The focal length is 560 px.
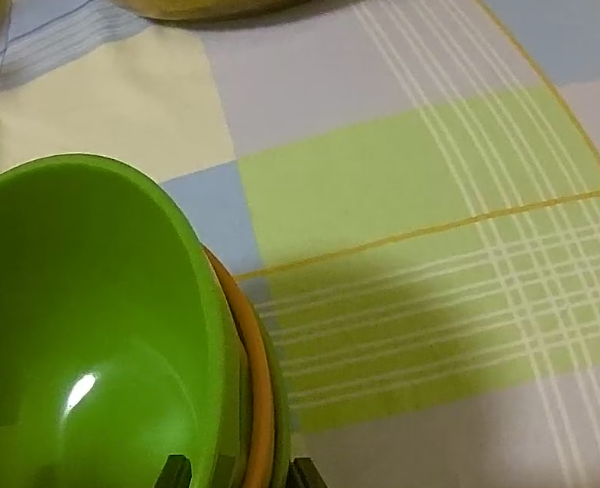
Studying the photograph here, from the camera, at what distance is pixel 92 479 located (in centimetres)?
16.6

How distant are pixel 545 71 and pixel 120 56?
0.273 meters

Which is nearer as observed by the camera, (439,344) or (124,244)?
(124,244)

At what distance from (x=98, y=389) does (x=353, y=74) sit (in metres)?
0.219

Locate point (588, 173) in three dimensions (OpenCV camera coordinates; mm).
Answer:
(140, -38, 252)

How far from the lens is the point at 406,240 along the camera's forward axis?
0.254 m

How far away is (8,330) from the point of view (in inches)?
6.75

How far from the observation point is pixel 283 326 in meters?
0.246

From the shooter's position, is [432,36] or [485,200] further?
[432,36]

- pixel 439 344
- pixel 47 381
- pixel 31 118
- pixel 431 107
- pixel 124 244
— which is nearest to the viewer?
pixel 124 244

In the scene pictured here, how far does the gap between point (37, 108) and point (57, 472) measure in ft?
0.935

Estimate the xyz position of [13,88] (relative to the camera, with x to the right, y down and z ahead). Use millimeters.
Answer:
(-215, -128, 391)

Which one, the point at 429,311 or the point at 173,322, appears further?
the point at 429,311

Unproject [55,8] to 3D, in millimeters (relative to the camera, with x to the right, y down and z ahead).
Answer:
(-203, -212, 436)

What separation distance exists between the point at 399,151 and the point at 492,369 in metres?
0.117

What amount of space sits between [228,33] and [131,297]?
0.793 feet

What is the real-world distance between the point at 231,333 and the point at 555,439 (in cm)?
15.3

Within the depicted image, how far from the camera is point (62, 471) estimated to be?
16.9 cm

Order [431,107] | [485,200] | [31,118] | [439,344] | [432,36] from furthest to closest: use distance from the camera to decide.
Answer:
[31,118], [432,36], [431,107], [485,200], [439,344]

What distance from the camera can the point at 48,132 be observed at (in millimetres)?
351

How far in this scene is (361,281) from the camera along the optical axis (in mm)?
249

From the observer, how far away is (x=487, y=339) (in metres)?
0.224

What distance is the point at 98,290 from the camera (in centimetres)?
17.1
